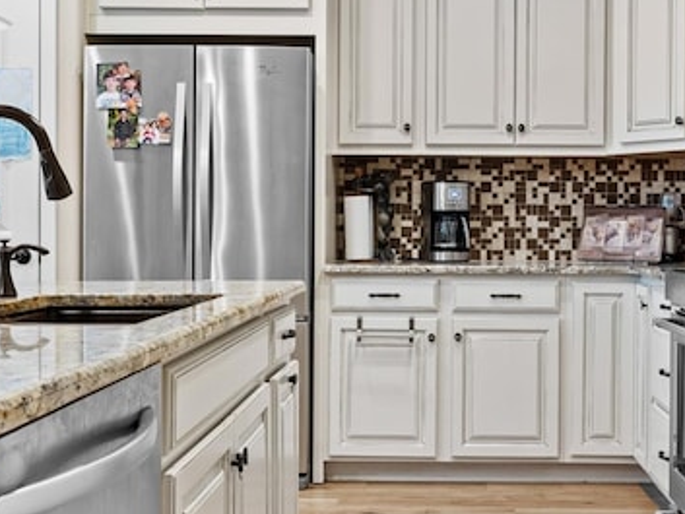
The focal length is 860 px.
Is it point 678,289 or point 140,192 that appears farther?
point 140,192

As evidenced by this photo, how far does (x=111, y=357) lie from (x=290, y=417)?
1.28 meters

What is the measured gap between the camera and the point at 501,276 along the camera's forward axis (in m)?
3.55

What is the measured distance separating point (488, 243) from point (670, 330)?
152 centimetres

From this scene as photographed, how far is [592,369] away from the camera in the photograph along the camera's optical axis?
354 cm

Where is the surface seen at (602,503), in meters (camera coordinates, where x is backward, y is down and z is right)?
(-3.31, 0.96, 1.02)

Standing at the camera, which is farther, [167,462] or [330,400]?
[330,400]

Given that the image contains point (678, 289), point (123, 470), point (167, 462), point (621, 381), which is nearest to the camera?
point (123, 470)

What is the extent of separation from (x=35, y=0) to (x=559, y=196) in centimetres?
245

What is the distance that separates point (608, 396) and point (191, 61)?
2.20 metres

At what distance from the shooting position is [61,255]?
363 cm

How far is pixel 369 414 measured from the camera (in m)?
3.63

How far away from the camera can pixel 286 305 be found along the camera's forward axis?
7.64 ft

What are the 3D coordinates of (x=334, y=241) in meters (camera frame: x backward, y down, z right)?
(-4.05, -0.07, -0.03)

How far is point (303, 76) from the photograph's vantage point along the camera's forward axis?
11.5ft

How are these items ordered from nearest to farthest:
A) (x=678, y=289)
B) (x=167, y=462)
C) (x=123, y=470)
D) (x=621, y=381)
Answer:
(x=123, y=470) < (x=167, y=462) < (x=678, y=289) < (x=621, y=381)

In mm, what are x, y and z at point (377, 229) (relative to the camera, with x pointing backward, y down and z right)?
(-4115, -130, 170)

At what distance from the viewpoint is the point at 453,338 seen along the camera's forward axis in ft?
11.8

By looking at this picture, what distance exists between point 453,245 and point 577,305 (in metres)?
0.70

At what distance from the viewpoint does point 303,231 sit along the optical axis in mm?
3523

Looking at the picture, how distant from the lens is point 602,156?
12.4 ft

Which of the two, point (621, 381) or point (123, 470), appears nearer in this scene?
point (123, 470)

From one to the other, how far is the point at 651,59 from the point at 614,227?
823 mm
